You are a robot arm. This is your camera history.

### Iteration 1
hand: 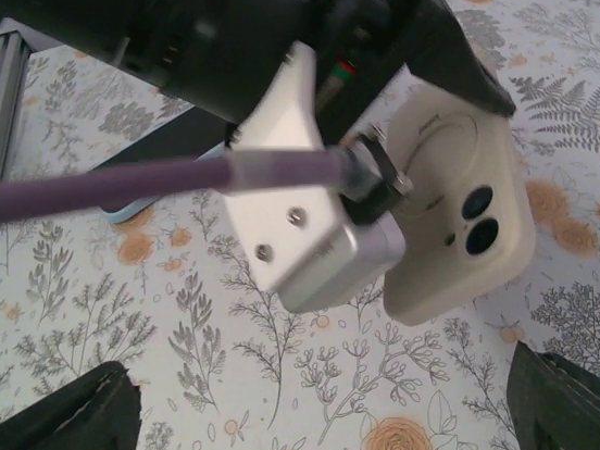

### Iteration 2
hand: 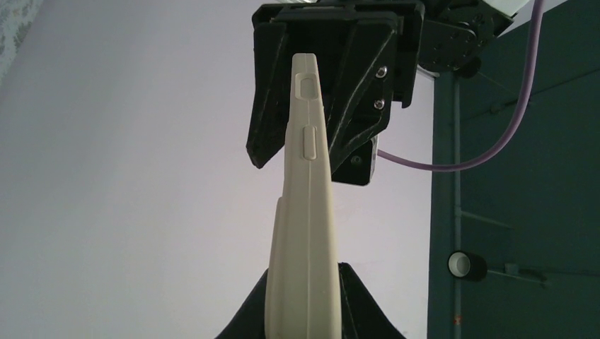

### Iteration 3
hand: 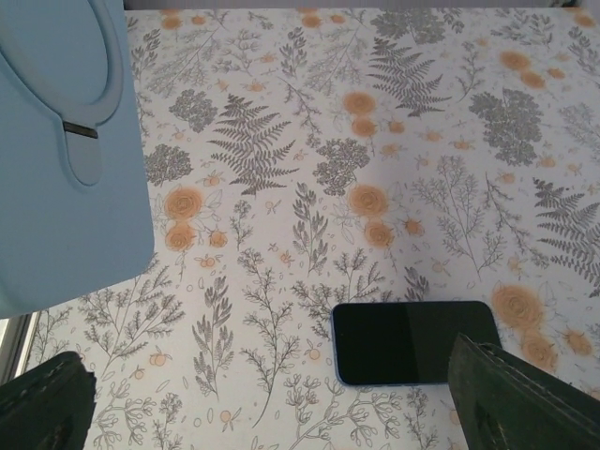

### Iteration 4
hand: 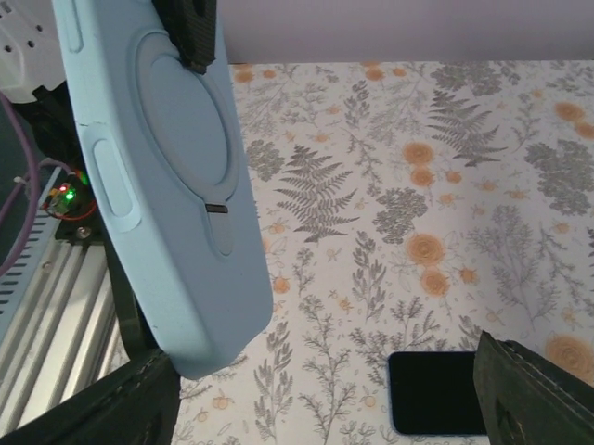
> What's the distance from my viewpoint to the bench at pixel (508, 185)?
47.5 cm.
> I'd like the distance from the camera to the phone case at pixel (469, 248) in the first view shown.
17.9 cm.
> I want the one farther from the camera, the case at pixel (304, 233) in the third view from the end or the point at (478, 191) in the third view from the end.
The point at (478, 191) in the third view from the end.
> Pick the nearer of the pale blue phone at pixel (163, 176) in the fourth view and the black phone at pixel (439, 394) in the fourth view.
The pale blue phone.
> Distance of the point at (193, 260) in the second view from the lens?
54.7 cm.
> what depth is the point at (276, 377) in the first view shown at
30.9 cm.
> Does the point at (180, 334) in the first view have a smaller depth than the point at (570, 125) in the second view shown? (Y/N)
Y.
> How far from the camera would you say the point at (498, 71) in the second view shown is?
289.3 cm.
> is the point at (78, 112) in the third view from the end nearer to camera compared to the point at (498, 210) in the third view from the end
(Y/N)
Y.
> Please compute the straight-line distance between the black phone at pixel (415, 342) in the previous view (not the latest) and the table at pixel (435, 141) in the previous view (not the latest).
24.9 cm.
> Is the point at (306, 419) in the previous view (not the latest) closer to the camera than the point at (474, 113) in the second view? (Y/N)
Y.
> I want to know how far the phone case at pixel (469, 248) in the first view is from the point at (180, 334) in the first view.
23.1 cm.
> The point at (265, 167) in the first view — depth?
10.2 cm.
